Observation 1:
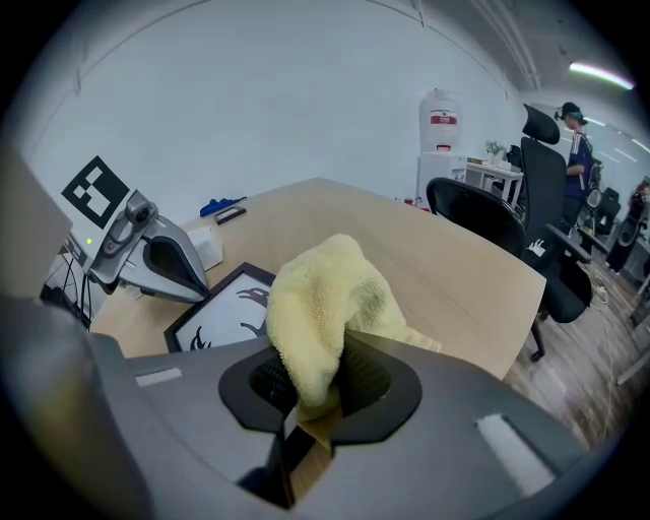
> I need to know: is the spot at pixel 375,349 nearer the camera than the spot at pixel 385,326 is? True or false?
true
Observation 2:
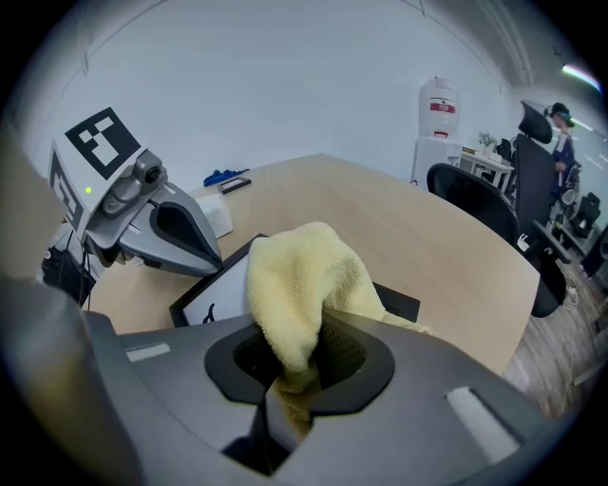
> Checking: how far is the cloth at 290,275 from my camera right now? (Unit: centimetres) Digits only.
7.8
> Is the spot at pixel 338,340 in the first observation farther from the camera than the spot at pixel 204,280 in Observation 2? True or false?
false
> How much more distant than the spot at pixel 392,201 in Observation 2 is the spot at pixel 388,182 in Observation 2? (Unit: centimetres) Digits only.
7.1
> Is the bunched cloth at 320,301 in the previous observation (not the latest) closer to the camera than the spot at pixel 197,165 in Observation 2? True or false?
true
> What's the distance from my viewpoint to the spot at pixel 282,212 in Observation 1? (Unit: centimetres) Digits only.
42.7
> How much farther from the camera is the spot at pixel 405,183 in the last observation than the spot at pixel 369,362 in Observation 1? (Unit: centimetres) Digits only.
22.8
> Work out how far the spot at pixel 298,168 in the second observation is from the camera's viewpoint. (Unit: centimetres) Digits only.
55.0
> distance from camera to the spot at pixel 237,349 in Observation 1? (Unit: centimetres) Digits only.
6.4
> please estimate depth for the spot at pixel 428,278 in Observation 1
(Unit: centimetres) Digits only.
14.9
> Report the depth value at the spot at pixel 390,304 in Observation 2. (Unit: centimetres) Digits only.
9.8
